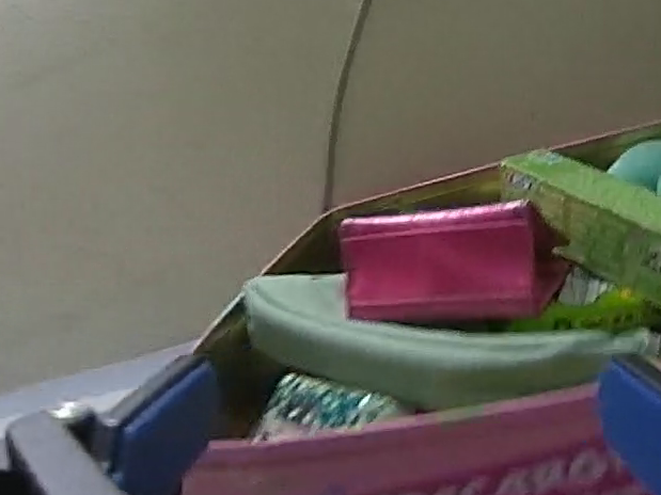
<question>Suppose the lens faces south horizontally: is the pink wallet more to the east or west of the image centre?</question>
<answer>west</answer>
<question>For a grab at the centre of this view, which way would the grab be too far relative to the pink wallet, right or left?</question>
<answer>left</answer>
